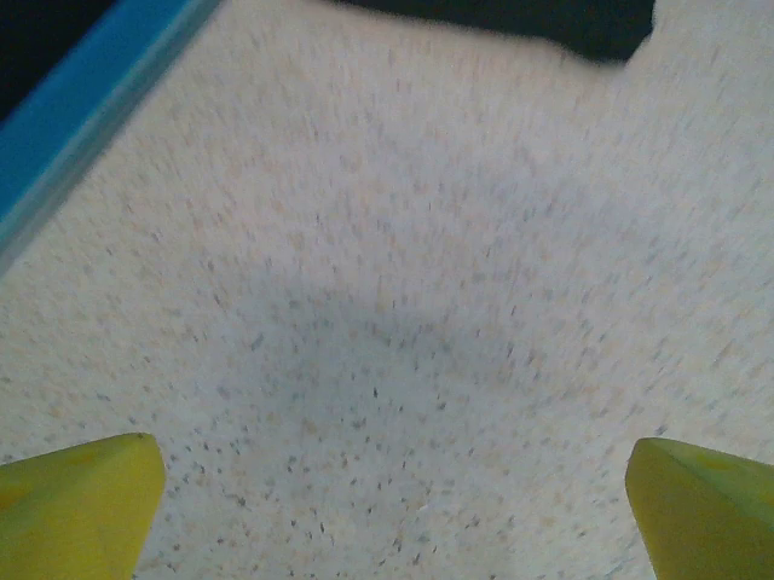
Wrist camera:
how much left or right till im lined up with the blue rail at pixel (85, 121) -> left by 18.1 centimetres
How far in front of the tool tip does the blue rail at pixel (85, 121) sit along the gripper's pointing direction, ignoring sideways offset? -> 21.5 centimetres
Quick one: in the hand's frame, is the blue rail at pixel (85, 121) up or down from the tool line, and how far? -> up by 3.7 centimetres
